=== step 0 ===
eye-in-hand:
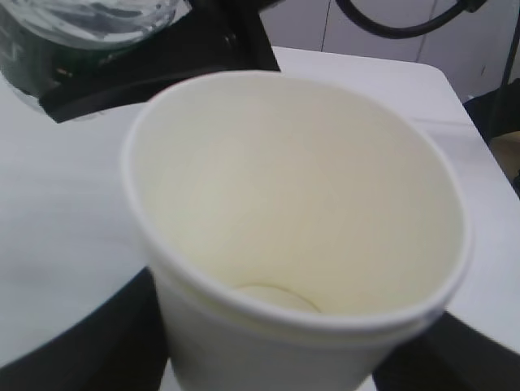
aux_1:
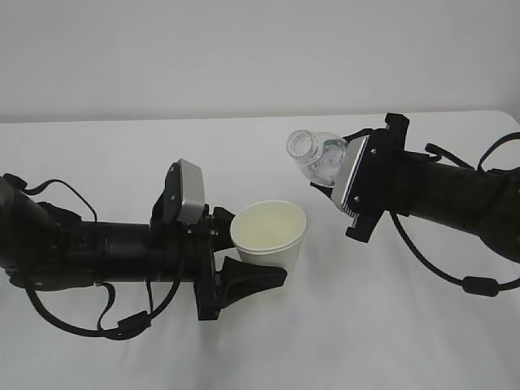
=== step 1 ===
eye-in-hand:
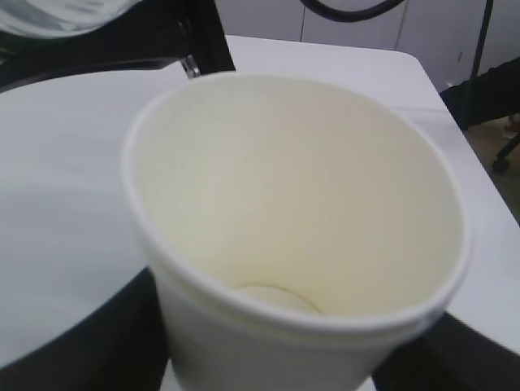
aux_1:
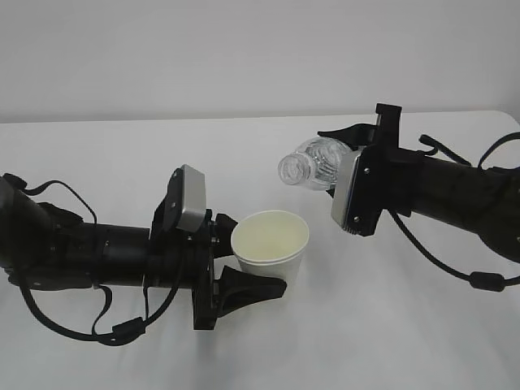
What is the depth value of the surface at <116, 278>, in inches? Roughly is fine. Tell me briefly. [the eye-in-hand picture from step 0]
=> 9in, roughly.
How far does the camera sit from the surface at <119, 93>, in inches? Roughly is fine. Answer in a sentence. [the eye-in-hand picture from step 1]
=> It's roughly 17in from the lens.
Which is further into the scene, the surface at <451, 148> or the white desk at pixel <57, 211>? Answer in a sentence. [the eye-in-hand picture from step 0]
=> The surface at <451, 148> is further.
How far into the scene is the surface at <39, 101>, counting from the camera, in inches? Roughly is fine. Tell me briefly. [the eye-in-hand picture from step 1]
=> Roughly 15in from the viewpoint.
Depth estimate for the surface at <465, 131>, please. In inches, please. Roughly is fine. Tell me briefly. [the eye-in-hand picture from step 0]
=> Estimated at 16in.
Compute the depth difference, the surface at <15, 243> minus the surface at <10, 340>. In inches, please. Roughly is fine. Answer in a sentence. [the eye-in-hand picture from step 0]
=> The surface at <15, 243> sits 2in further back.
